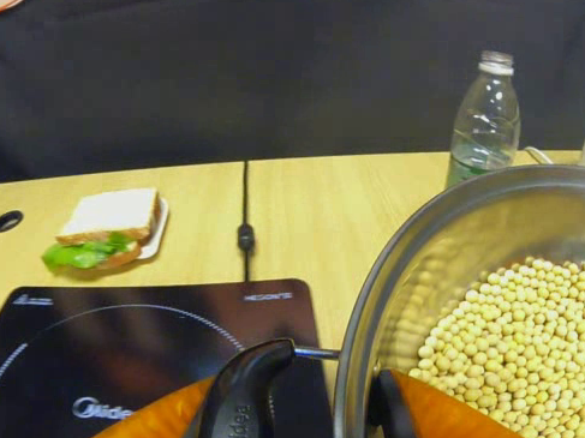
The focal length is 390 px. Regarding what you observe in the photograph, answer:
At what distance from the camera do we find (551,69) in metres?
0.489

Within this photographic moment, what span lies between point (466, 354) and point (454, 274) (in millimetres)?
50

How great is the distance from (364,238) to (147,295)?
23.9 cm

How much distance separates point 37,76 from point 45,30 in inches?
3.78

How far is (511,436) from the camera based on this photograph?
76mm

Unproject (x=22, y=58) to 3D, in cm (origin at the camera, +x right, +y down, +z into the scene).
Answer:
(-47.0, -31.2, 48.7)

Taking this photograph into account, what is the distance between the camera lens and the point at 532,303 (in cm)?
18.9

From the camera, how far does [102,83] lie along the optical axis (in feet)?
1.765

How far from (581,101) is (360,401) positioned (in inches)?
28.76

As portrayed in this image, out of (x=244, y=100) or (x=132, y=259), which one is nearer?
(x=132, y=259)

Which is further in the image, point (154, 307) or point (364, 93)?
point (364, 93)

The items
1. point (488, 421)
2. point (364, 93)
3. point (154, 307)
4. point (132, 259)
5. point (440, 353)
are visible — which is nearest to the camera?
point (488, 421)

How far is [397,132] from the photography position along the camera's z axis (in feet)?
1.992

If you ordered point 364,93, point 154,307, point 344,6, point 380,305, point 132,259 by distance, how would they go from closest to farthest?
1. point 380,305
2. point 154,307
3. point 132,259
4. point 344,6
5. point 364,93

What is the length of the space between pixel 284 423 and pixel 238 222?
0.297m

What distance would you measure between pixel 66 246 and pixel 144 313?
6.79 inches

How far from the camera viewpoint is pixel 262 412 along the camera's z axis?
9.8cm

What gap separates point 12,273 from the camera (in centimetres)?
37.4

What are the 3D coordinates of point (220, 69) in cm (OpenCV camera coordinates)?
(-10.9, -25.7, 53.3)

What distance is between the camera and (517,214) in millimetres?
191

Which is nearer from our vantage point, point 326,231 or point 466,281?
point 466,281

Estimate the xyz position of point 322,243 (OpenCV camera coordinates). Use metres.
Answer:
(0.032, 0.030, 0.412)

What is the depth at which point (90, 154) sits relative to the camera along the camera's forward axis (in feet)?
2.068
